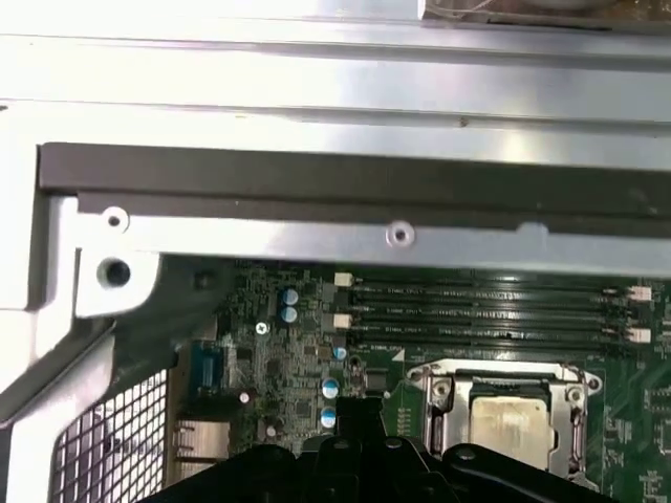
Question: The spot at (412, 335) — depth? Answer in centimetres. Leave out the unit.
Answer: 21.8

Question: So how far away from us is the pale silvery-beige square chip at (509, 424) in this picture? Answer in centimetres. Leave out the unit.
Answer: 20.9

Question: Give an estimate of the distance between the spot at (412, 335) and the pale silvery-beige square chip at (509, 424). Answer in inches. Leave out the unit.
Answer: 2.6

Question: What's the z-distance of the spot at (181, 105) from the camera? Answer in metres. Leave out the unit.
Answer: 0.247

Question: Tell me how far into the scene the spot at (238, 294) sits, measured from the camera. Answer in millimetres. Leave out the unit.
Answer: 220

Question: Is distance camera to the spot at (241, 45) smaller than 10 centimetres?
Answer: No

